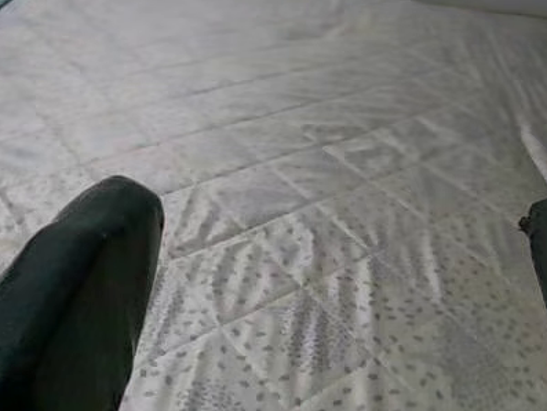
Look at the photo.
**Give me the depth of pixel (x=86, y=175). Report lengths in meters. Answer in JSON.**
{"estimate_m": 0.475}

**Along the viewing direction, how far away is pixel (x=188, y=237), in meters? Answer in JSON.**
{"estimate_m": 0.427}

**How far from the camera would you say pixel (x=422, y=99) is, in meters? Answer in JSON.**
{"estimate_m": 0.629}

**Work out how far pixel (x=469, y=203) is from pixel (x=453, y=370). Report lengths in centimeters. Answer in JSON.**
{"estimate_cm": 18.2}

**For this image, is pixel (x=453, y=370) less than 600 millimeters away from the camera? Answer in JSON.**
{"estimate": true}

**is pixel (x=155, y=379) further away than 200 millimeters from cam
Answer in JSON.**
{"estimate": true}

